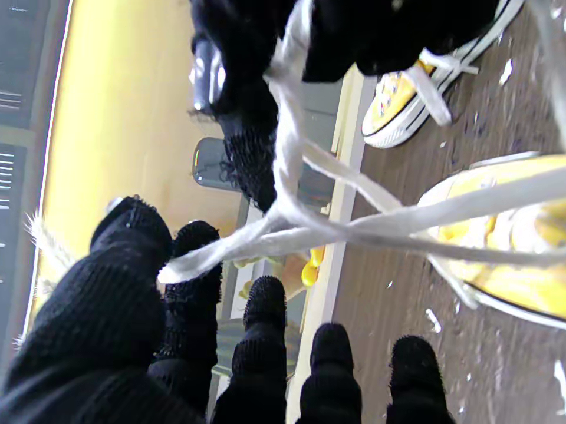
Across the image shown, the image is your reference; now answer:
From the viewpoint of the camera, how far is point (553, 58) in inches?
8.69

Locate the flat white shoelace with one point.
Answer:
[335, 229]

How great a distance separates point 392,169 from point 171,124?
1.146 ft

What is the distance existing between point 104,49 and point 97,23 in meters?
0.041

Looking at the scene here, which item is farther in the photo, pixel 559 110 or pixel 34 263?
pixel 34 263

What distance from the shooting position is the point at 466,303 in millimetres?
229

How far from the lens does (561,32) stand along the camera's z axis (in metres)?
0.219

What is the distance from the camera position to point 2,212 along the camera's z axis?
0.486 metres

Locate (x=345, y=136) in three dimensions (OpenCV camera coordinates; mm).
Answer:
(98, -121, 538)

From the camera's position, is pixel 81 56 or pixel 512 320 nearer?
pixel 512 320

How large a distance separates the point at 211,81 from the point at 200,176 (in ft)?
1.489

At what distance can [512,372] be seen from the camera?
185 mm

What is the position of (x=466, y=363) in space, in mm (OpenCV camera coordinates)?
(119, 99, 218)

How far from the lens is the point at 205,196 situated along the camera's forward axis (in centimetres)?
52.6

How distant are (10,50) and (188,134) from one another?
309 millimetres

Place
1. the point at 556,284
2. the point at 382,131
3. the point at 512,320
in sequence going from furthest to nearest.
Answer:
1. the point at 382,131
2. the point at 512,320
3. the point at 556,284

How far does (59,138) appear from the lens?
0.498 meters

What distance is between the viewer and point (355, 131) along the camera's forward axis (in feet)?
1.726
